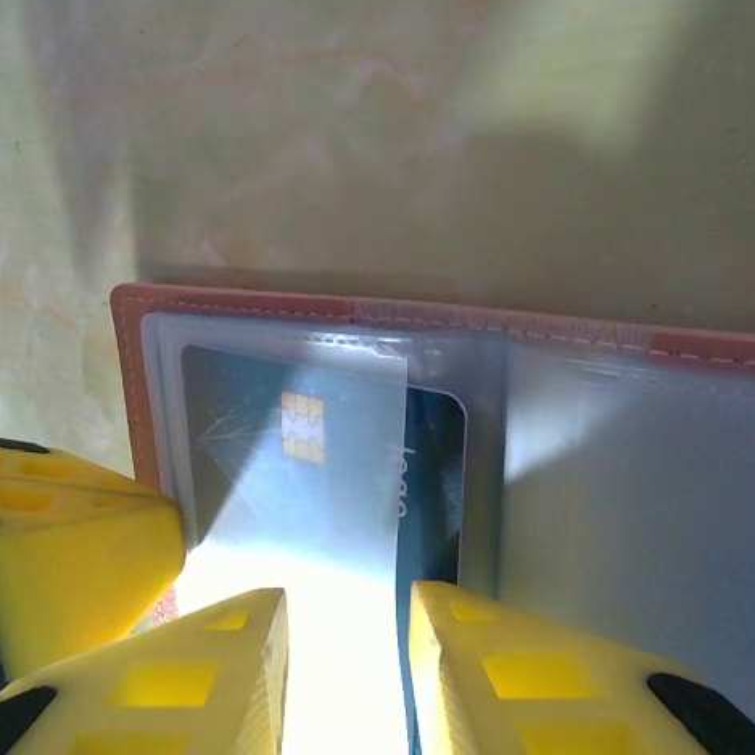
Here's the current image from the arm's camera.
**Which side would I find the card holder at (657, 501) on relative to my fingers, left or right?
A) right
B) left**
A

